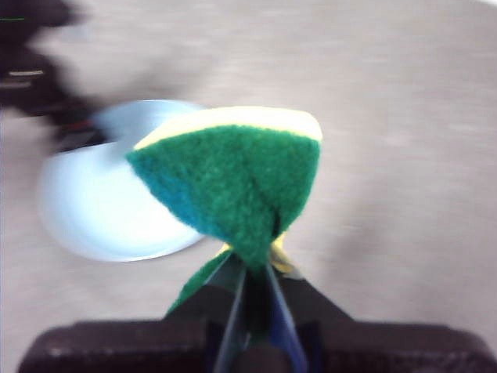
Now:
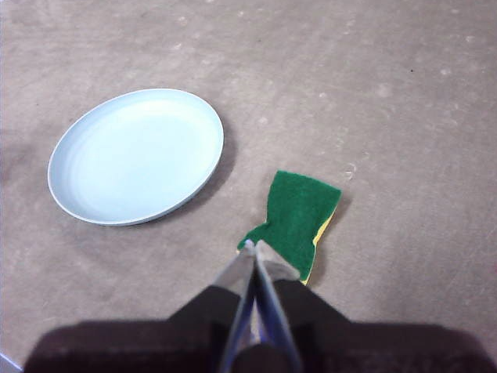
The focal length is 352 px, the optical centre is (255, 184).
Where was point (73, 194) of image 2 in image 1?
[68, 219]
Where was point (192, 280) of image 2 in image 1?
hidden
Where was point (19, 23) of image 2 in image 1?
out of view
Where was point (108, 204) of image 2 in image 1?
[105, 234]
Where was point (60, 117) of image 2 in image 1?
hidden
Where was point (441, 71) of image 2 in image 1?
[450, 125]
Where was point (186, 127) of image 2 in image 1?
hidden
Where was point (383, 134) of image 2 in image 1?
[387, 189]
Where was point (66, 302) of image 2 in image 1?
hidden
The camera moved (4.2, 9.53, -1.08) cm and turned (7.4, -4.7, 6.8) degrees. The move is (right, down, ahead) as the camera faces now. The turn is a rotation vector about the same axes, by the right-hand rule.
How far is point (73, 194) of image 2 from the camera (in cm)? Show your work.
Same point in image 1: (68, 219)
Lens distortion: small
Without the rotation = (68, 219) rotated by (-7.4, 4.7, -6.8) degrees = (107, 284)
Shift in y = 284 - 194 = 90 px
Pixels from centre = 284 - 184 = 100 px
Depth = (focal length * move down - pixels from centre * move ahead) / shift = (352 * 9.53 - 100 * (-1.08)) / 90 = (3354.56 - (-108)) / 90 = 3462.56 / 90 = 38.5 cm
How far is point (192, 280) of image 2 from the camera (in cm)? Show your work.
Same point in image 1: hidden, so can't triangulate
Depth: about 33.1 cm
